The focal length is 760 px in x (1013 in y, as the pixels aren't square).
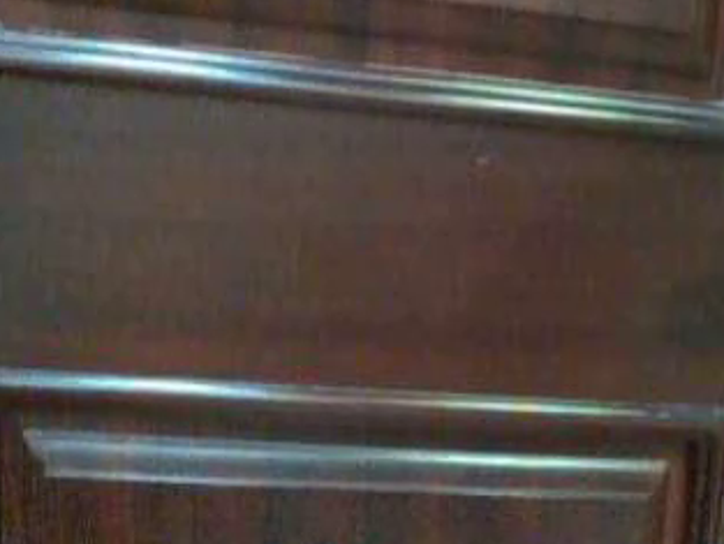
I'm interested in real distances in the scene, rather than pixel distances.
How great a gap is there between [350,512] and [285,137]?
6.39 inches

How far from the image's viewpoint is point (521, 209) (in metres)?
0.411

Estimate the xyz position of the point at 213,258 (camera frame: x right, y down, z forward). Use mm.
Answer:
(-78, -5, 421)

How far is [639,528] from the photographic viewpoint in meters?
0.427

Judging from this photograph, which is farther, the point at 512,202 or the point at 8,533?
the point at 8,533

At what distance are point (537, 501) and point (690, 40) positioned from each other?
8.47 inches

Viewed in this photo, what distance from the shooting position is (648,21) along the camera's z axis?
1.308 feet

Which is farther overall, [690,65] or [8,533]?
[8,533]

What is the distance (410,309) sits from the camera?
1.376 ft

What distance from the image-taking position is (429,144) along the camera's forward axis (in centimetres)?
41.0

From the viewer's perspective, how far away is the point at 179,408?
0.431 m

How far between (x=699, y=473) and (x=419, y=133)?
0.737 feet

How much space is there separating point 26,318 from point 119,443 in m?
0.069

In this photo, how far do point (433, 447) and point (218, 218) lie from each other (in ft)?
0.498

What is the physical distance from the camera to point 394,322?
421 millimetres

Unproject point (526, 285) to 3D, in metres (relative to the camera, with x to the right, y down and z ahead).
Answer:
(0.093, 0.006, 0.415)

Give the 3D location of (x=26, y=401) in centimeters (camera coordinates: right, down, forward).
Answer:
(-17.9, 5.3, 43.4)

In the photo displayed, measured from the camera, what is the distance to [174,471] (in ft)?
1.430

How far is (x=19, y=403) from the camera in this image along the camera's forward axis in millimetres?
434

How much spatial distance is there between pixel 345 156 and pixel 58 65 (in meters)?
0.148
